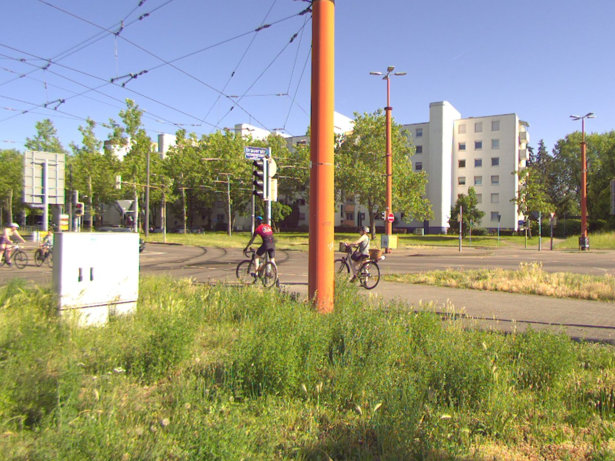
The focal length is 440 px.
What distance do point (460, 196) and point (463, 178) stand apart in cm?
1342

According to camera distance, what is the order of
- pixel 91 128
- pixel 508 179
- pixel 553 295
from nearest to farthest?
pixel 553 295 → pixel 91 128 → pixel 508 179

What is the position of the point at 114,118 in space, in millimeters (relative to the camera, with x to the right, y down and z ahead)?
(-19315, -10884, 46561)

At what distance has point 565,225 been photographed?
6167 cm

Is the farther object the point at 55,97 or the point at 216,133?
the point at 216,133

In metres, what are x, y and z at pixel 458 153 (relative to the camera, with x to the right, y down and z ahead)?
(24.94, -12.21, 71.21)

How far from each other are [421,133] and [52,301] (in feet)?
242

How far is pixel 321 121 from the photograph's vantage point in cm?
758

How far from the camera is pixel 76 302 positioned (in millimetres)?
6972

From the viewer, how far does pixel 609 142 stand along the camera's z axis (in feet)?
244

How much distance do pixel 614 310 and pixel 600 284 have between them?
8.51ft

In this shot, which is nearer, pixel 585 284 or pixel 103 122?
pixel 585 284

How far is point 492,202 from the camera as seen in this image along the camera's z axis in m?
68.3

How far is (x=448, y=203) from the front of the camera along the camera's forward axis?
59.6 meters

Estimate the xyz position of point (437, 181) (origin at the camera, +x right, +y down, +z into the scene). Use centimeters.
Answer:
(2073, -741, 6895)

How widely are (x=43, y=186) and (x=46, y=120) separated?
109ft

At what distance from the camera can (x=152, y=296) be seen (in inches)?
358

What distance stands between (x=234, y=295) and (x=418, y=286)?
5535mm

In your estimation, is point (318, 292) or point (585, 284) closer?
point (318, 292)

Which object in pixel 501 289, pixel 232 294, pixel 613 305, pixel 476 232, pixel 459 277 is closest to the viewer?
pixel 232 294

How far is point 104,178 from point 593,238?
70.7 metres

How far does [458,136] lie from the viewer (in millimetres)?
71191

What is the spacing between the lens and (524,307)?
822cm
